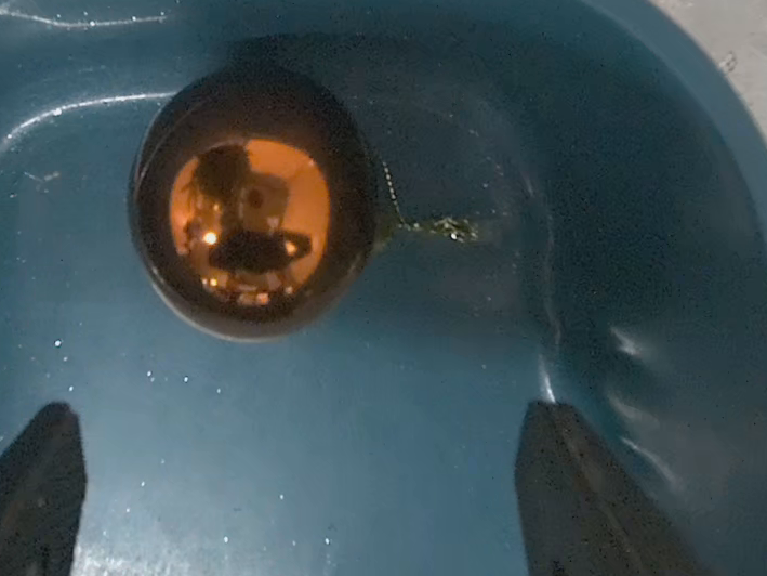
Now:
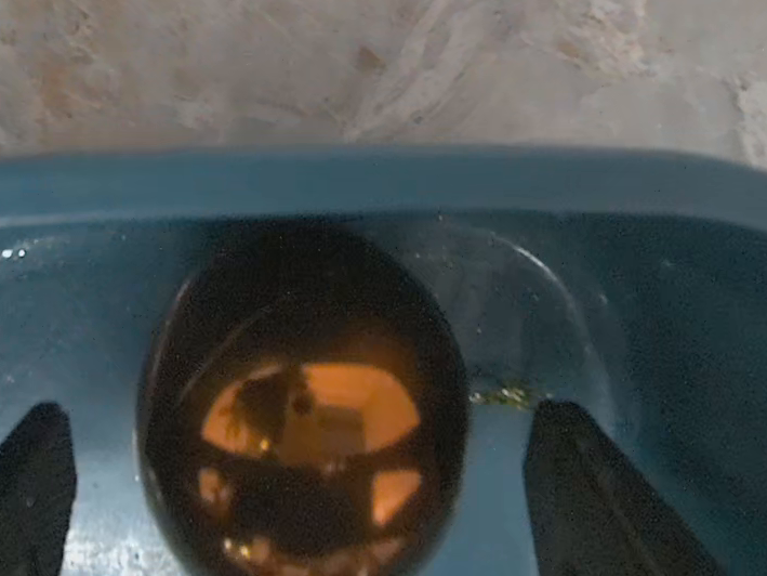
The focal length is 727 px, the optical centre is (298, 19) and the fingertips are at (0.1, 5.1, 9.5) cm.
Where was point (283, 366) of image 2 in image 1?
[232, 142]
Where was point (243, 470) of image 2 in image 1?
[204, 219]
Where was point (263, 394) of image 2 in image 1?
[218, 165]
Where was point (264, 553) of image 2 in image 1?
[226, 280]
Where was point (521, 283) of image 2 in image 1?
[451, 133]
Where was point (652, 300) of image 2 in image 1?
[545, 126]
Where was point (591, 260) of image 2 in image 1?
[503, 107]
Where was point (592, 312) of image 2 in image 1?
[508, 155]
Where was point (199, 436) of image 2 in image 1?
[166, 190]
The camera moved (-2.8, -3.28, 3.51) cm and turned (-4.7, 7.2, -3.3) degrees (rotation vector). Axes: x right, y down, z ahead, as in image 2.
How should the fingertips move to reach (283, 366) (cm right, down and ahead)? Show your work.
In image 1: (232, 142)
Lens distortion: small
Corrected for the turn = (232, 142) rotated by (4.7, -7.2, 3.3) degrees = (134, 76)
Shift in y = 76 - 366 = -290 px
Pixels from centre = 76 - 19 = 57 px
Depth = (focal length * move down - pixels from centre * move ahead) / shift = (727 * (-3.28) - 57 * 3.51) / (-290) = (-2384.56 - 200.07) / (-290) = -2584.63 / (-290) = 8.9 cm
Right of the camera ≈ -0.2 cm
Down from the camera ≈ 3.9 cm
Offset = (right, down, depth) - fingertips = (-0.2, 3.9, 8.9) - (0.1, 5.1, 9.5) = (-0.3, -1.2, -0.6) cm
Between the fingers? maybe
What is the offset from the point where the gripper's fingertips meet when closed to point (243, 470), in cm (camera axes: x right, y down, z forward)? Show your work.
In image 1: (204, 219)
Lens distortion: small
Corrected for the turn = (204, 219) rotated by (4.7, -7.2, 3.3) degrees = (102, 152)
Shift in y = 152 - 470 = -318 px
Pixels from centre = 152 - 19 = 133 px
Depth = (focal length * move down - pixels from centre * move ahead) / shift = (727 * (-3.28) - 133 * 3.51) / (-318) = (-2384.56 - 466.83) / (-318) = -2851.39 / (-318) = 9.0 cm
Right of the camera ≈ -0.7 cm
Down from the camera ≈ 5.2 cm
Offset = (right, down, depth) - fingertips = (-0.7, 5.2, 9.0) - (0.1, 5.1, 9.5) = (-0.8, 0.1, -0.5) cm
Between the fingers? yes
